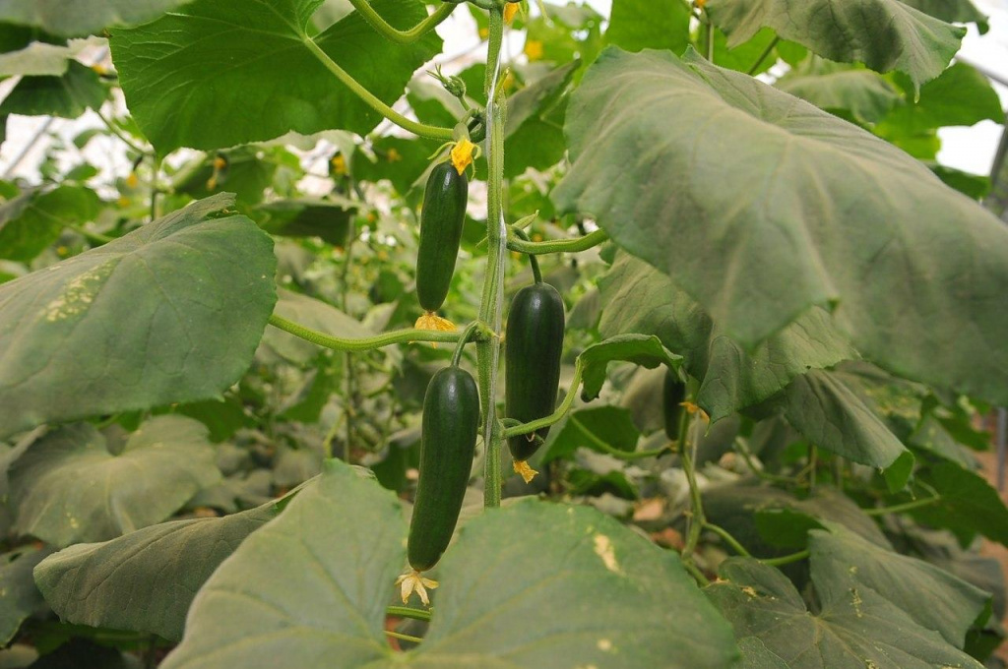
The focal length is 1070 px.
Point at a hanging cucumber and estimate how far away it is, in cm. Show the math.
Position in the image: (441, 471)
Opposite edges: (420, 598), (461, 369)
Size in the image = √((461 - 420)² + (598 - 369)²) = 233 px
True size ≈ 15.8 cm
Distance from the camera = focal length × true size / size in the image = 1070 × 15.8 / 233 = 72.6 cm
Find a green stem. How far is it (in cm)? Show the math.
Position in the image: (492, 274)
Opposite edges: (488, 504), (496, 8)
Size in the image = √((496 - 488)² + (504 - 8)²) = 496 px
True size ≈ 35.4 cm
Distance from the camera = focal length × true size / size in the image = 1070 × 35.4 / 496 = 76.4 cm
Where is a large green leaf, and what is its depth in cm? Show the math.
Position in the image: (710, 342)
Opposite edges: (602, 296), (850, 357)
Size in the image = √((850 - 602)² + (357 - 296)²) = 255 px
True size ≈ 20.2 cm
Distance from the camera = focal length × true size / size in the image = 1070 × 20.2 / 255 = 84.8 cm
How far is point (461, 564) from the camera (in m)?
0.61
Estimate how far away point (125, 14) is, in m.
0.66
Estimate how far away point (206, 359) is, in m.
0.67
